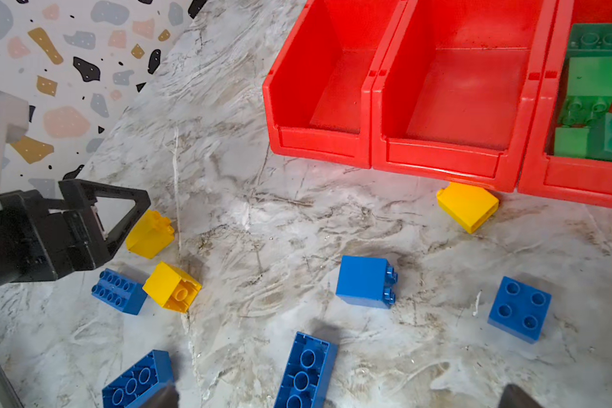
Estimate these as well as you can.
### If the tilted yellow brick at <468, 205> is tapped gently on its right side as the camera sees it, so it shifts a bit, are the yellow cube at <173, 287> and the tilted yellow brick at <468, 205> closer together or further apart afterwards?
Closer together

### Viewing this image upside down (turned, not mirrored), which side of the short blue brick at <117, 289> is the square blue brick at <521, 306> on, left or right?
Left

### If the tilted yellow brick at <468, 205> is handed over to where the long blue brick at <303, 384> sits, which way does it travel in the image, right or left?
Left

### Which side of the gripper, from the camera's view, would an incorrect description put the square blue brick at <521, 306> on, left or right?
Left

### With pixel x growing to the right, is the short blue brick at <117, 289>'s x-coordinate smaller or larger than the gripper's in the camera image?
Smaller

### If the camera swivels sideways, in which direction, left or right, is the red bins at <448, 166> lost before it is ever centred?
Left

